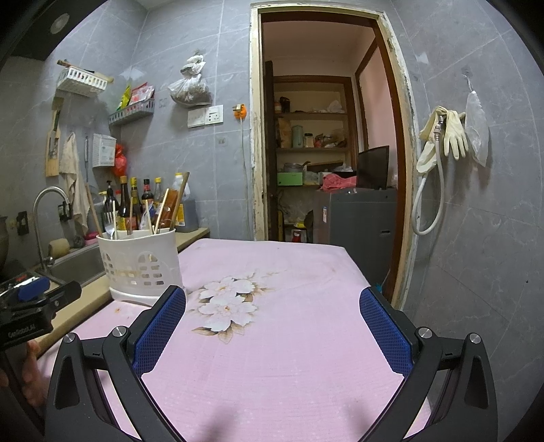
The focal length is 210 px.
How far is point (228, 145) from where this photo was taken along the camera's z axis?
2.719 ft

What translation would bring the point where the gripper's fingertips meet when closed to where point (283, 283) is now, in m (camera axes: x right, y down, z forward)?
(0.024, 0.073, 0.266)

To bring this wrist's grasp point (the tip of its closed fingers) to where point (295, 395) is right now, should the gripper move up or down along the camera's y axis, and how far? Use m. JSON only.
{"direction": "down", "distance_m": 0.129}

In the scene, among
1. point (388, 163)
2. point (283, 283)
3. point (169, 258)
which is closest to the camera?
point (169, 258)

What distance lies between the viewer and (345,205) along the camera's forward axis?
1175 mm

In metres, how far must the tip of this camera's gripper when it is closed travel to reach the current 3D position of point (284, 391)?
0.133

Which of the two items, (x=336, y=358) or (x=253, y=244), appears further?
(x=253, y=244)

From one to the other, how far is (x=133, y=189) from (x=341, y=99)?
211.6 cm

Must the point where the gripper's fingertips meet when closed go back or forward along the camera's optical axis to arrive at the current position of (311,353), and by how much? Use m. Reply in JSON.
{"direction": "forward", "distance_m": 0.085}

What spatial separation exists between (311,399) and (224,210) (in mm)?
815

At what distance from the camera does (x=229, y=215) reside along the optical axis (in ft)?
2.934

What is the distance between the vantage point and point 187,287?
37.9 cm

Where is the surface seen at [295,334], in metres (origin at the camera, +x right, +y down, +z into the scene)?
(0.035, 0.143, 0.252)

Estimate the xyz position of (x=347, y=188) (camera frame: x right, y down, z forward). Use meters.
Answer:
(0.635, -0.313, 1.602)

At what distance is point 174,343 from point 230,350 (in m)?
0.076

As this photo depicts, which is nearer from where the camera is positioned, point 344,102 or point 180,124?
point 180,124

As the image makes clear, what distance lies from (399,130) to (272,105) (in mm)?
1281

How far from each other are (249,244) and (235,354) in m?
0.427

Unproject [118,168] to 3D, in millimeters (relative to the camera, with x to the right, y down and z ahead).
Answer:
(-756, -290, 811)

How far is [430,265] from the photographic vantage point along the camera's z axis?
781mm

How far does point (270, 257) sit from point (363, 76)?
195.2 cm

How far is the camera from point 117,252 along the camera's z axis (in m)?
0.284

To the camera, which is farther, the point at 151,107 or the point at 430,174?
the point at 151,107

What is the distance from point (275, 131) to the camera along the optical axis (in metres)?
1.835

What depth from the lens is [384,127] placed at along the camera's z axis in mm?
1272

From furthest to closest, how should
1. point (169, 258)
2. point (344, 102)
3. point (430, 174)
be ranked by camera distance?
point (344, 102)
point (430, 174)
point (169, 258)

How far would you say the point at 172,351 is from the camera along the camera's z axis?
0.684 feet
